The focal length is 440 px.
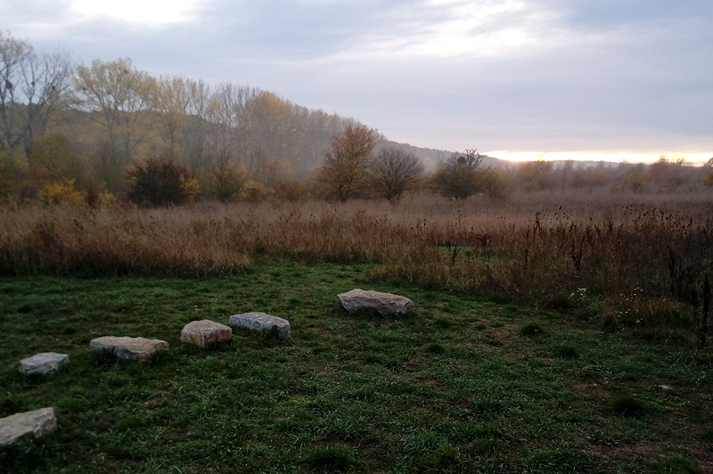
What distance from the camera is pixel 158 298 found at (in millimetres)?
6414

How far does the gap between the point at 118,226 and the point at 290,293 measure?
203 inches

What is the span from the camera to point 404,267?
822 centimetres

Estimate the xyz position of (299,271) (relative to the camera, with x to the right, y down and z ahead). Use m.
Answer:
(-1.12, 0.68, 8.65)

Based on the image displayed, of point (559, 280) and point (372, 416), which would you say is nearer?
point (372, 416)

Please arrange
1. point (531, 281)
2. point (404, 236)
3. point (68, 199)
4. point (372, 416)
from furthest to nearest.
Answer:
point (68, 199), point (404, 236), point (531, 281), point (372, 416)

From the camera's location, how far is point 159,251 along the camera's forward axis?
820 centimetres

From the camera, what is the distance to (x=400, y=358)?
4.53 m

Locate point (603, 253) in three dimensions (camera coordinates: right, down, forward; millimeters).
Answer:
(4622, 308, 8180)

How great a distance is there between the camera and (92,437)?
2961 millimetres

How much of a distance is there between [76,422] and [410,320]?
3.81 m

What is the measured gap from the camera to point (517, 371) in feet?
13.9

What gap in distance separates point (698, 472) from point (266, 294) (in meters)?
5.50

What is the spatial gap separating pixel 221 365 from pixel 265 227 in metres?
7.30

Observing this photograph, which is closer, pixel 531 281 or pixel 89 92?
pixel 531 281

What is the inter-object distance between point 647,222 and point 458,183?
1471 centimetres

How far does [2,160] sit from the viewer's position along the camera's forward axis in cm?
2175

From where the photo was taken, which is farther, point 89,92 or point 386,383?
point 89,92

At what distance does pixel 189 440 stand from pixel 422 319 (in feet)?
11.5

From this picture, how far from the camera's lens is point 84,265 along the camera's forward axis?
26.1 feet

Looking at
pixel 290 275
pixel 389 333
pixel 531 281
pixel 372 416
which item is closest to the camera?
pixel 372 416

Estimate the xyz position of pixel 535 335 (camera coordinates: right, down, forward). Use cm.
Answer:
(216, 119, 529)

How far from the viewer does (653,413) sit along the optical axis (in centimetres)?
351
